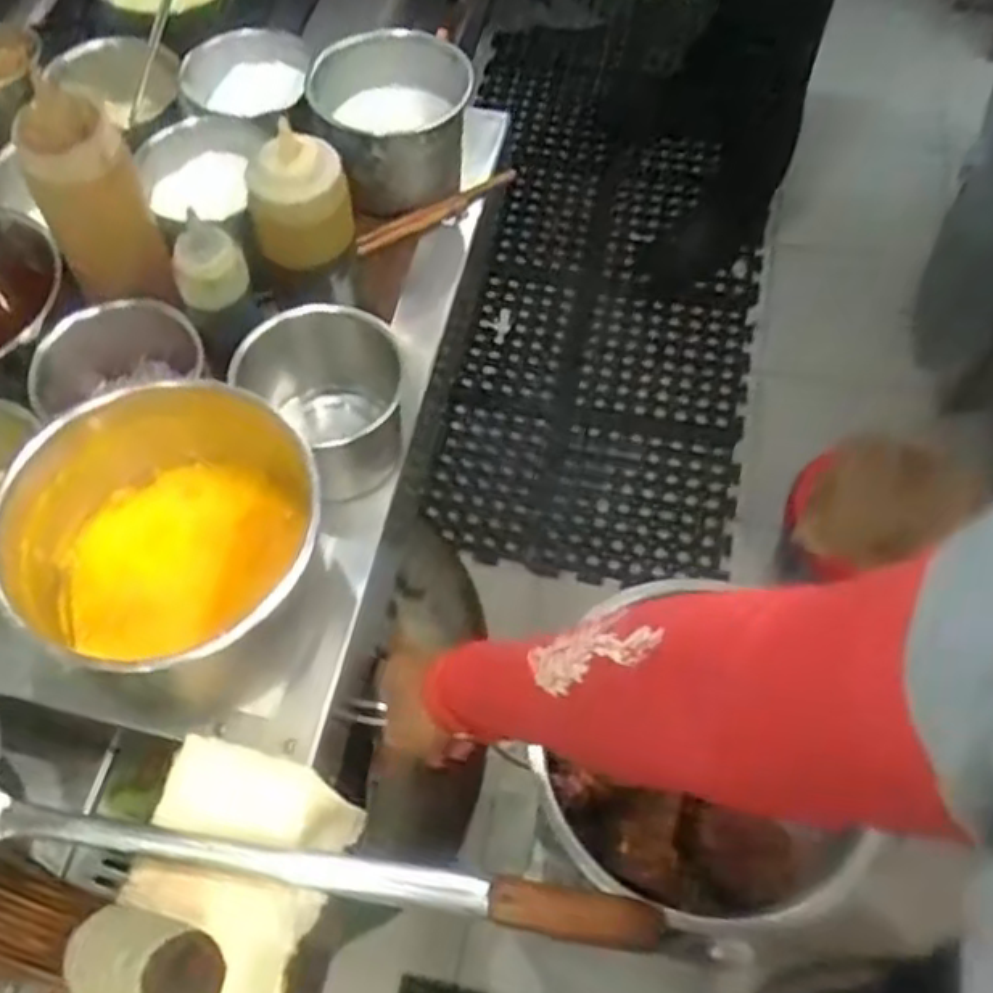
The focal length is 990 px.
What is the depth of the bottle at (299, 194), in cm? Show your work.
Edges: (282, 117), (313, 270)
Actual size ≈ 10.9 cm
Size in the image = √((313 - 282)² + (270 - 117)²) = 156 px
Distance from the camera = focal length · actual size / size in the image = 990 · 10.9 / 156 = 69.2 cm
